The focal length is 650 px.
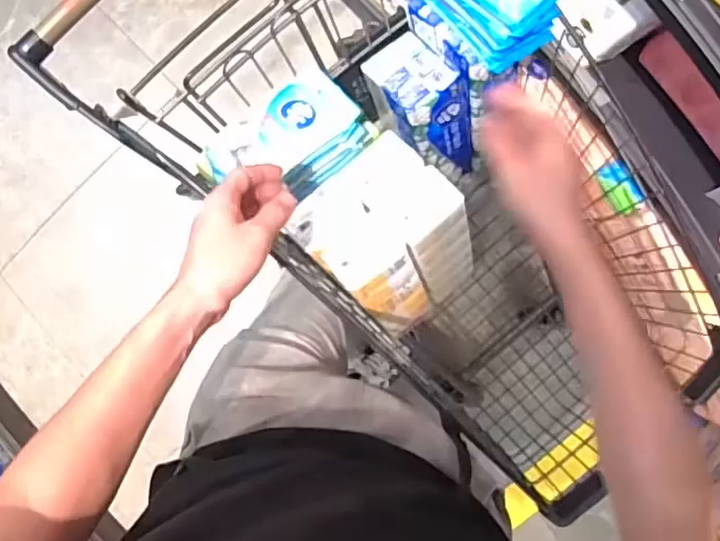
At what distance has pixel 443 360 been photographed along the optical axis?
120.5 cm

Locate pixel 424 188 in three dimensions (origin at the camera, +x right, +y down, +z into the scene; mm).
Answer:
(65, -84, 647)

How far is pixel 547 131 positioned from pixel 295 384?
13.47 inches

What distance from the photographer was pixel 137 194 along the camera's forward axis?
1380mm

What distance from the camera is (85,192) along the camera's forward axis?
138.5 cm

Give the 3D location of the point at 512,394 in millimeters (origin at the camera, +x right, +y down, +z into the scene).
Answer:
(232, 179, 940)

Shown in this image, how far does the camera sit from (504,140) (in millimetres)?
490

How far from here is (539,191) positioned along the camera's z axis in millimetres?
453

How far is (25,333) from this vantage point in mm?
1383

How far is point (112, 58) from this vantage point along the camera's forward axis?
4.495ft

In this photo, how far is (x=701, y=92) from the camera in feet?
2.732

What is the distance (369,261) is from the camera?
0.650m

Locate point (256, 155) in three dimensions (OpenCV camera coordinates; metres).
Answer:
(-0.101, -0.118, 0.639)
